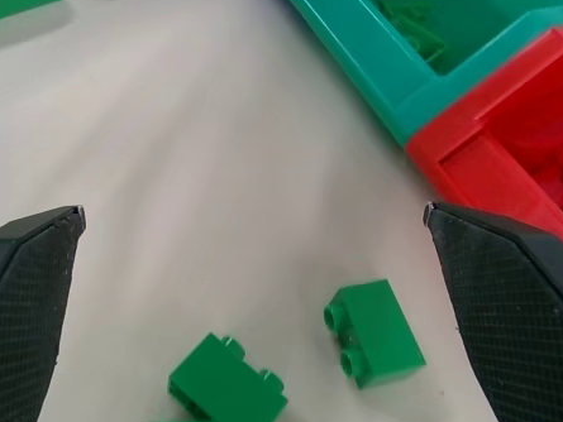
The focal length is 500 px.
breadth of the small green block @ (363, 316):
0.024 m
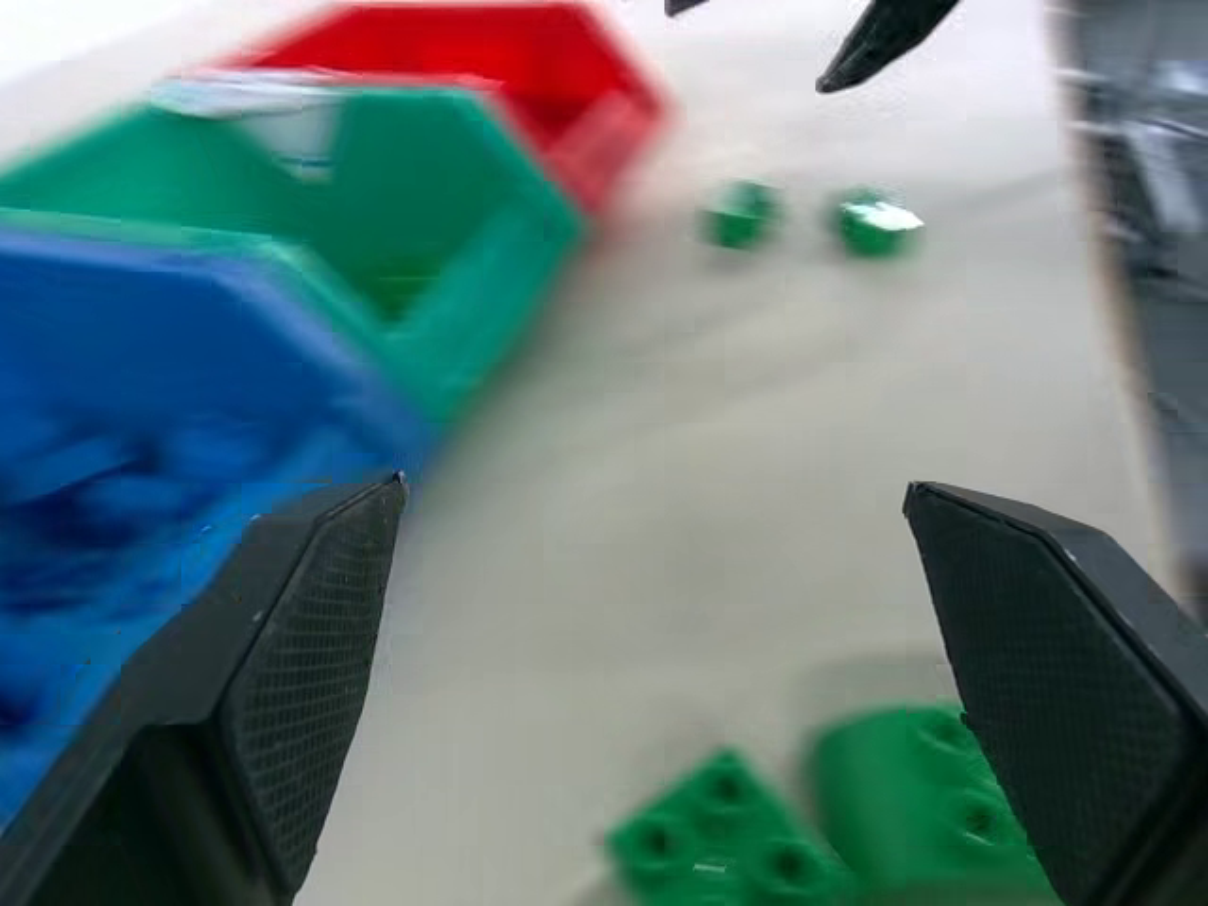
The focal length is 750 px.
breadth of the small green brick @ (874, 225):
0.032 m
